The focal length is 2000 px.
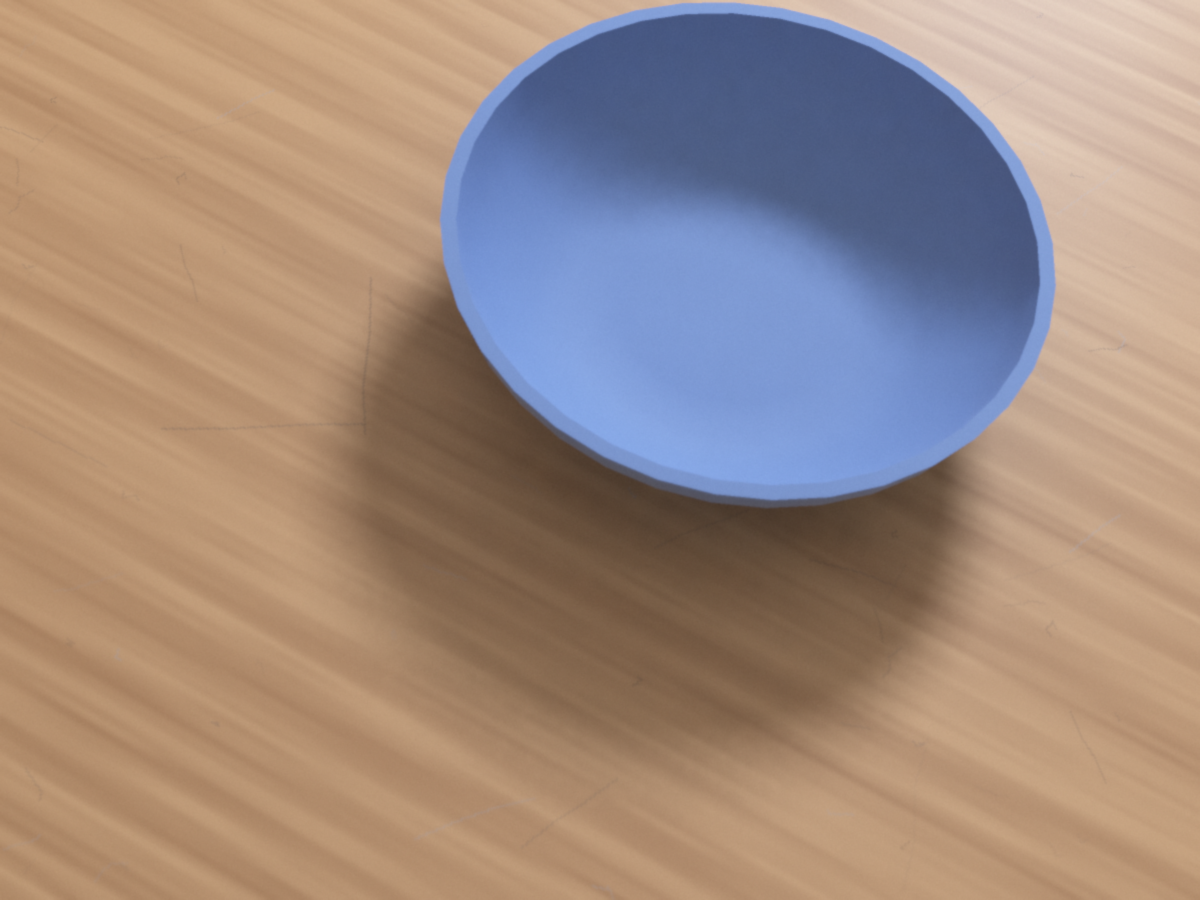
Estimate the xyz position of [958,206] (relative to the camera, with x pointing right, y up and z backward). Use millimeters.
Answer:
(72, 49, -402)

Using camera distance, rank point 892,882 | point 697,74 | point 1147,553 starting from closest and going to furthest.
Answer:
point 892,882 → point 1147,553 → point 697,74

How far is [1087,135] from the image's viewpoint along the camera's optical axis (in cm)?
43.7

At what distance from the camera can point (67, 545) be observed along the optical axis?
0.362 m

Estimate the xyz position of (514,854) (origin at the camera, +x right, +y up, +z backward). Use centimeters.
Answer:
(-1.5, -6.9, -33.9)

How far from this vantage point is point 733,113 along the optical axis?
415 mm

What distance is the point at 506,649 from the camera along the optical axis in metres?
0.359

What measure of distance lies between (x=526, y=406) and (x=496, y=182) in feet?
0.187

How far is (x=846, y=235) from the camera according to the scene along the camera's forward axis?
1.347 feet

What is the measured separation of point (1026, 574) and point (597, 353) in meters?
0.092

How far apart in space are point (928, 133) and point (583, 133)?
0.230ft

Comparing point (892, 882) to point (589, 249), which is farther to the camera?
point (589, 249)

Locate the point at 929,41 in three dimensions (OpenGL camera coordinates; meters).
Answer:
(0.074, 0.091, -0.447)

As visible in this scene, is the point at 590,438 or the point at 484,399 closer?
the point at 590,438

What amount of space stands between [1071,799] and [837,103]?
15.0 centimetres

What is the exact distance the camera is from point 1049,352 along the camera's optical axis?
405mm

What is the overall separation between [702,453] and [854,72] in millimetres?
90

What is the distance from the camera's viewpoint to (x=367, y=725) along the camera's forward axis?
1.145ft

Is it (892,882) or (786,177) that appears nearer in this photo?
(892,882)

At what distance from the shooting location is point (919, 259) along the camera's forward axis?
0.404 meters

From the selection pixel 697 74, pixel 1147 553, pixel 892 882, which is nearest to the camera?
pixel 892 882

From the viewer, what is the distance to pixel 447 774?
346mm

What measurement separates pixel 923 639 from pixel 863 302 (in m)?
0.073
